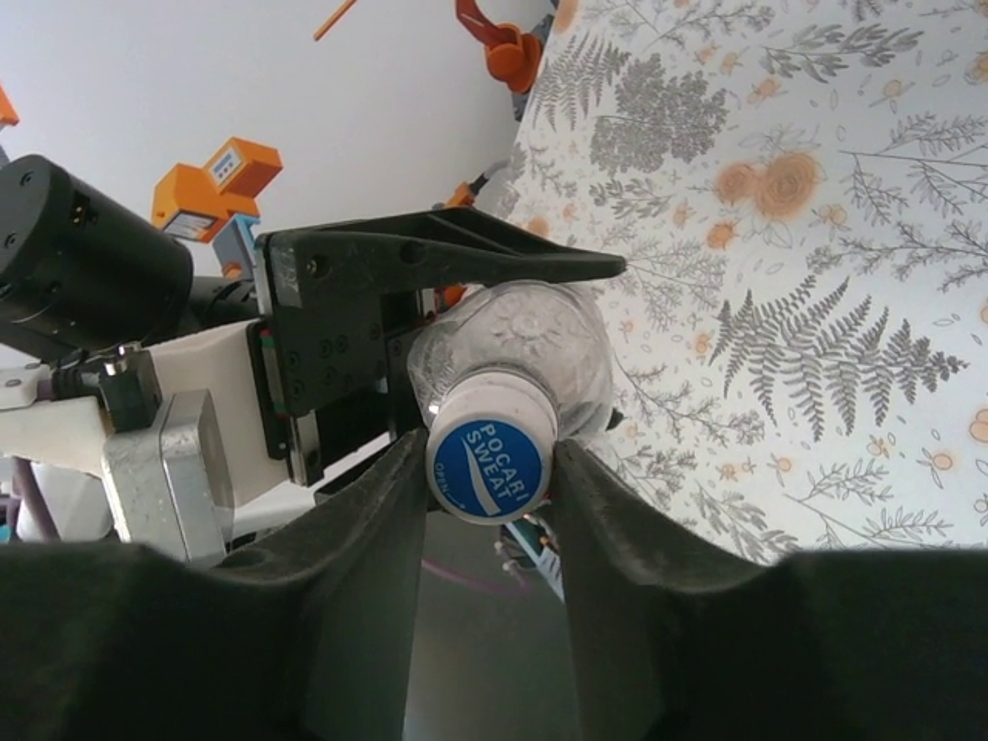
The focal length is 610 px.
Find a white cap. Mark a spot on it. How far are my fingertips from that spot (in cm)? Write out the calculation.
Where the fingertips would meet: at (489, 446), depth ≈ 14.9 cm
White cap: at (496, 428), depth ≈ 13.4 cm
Ahead = object depth - fingertip depth = 13.4 - 14.9 = -1.5 cm
Right of the fingertips ≈ 0.2 cm
Down from the fingertips ≈ -0.6 cm
Straight-line distance = √(ahead² + right² + down²) = √((-1.5)² + 0.2² + (-0.6)²) = 1.6 cm
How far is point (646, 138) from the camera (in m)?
0.526
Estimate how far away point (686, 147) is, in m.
0.487
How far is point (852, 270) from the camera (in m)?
0.367
